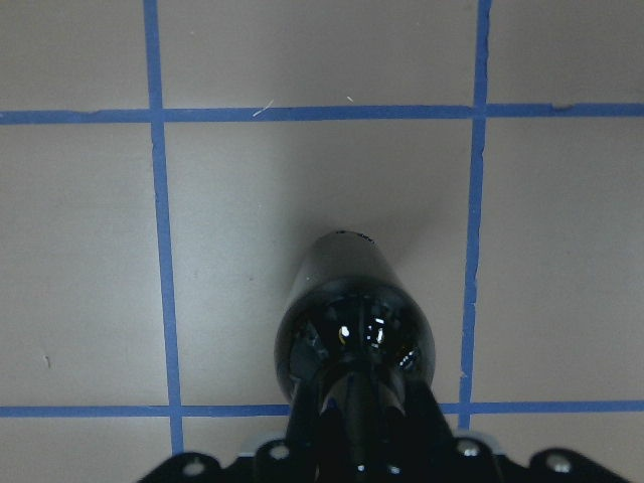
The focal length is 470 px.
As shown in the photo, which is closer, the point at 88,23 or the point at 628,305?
the point at 88,23

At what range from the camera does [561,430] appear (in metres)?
0.390

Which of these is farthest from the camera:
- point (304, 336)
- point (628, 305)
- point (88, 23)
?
point (628, 305)

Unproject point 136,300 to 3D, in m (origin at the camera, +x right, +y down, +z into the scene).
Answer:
(-0.152, 0.048, 0.373)

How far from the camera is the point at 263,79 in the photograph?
34.3 centimetres

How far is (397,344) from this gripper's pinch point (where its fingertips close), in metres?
0.037

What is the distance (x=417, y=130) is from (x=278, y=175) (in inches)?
4.33

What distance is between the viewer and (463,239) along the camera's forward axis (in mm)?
363

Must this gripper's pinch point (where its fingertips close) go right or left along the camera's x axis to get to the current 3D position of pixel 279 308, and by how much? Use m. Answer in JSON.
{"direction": "left", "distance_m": 0.050}

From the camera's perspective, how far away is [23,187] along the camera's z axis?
35.8 centimetres

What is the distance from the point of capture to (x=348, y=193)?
1.172ft

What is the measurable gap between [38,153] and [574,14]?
41.0 centimetres

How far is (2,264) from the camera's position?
0.368 meters

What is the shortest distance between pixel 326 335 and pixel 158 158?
0.229m

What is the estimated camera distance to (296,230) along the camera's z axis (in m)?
0.362

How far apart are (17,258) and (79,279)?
51mm

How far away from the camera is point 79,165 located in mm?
355

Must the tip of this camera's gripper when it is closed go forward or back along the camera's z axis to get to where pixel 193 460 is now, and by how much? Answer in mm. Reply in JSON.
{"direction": "back", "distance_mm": 54}

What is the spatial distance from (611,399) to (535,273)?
0.428 feet

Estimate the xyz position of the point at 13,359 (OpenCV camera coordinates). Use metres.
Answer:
(-0.258, 0.098, 0.382)

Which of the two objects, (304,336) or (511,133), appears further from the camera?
(511,133)

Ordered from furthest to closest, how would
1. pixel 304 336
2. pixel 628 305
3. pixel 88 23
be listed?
pixel 628 305 > pixel 88 23 > pixel 304 336

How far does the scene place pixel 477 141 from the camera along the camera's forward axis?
350mm

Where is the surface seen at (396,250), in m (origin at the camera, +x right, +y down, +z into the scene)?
(0.055, 0.007, 0.365)

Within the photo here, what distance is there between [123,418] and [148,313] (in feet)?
0.315

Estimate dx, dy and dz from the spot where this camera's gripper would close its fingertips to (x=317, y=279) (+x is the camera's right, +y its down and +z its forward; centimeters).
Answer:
(-1.6, -3.9, 6.8)
